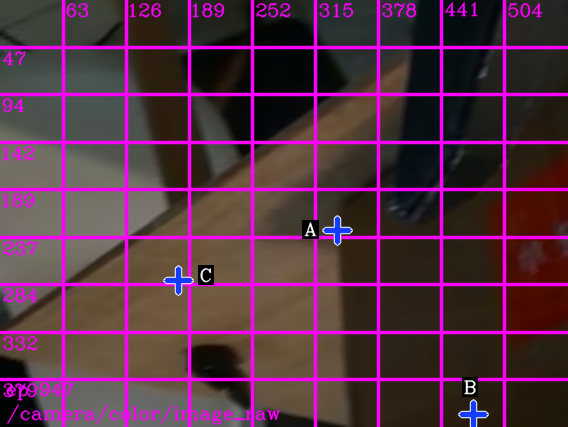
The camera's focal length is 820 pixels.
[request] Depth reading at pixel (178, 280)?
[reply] 57.1 cm.
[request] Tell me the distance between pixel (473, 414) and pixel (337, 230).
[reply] 15.9 cm.
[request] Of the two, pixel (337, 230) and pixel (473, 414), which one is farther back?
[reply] Pixel (337, 230).
